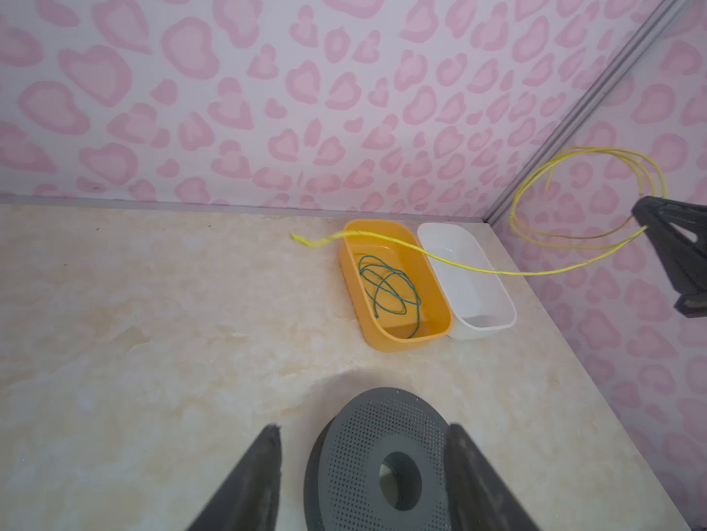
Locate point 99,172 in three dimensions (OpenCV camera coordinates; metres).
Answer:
(-0.397, -0.138, 0.521)

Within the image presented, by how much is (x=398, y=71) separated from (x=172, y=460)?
611 millimetres

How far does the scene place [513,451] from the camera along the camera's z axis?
53.6 cm

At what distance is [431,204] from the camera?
0.848 m

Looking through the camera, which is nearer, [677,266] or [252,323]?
[677,266]

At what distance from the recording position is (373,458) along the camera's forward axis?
0.388m

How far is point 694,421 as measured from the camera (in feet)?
2.012

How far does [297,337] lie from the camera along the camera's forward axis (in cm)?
51.8

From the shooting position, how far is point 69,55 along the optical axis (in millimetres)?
403

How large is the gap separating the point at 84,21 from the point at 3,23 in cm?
7.7

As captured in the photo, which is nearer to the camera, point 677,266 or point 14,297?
point 677,266

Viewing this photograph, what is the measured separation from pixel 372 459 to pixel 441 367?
0.241 meters

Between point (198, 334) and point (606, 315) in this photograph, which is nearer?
point (198, 334)

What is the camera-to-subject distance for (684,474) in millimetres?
629

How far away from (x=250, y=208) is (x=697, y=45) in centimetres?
88.1

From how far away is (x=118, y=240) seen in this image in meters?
0.506

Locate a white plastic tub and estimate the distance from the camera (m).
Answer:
(481, 288), 0.715 m

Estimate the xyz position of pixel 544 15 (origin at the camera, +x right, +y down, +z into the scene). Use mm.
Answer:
(334, -407, 551)

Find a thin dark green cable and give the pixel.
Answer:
[389,293]
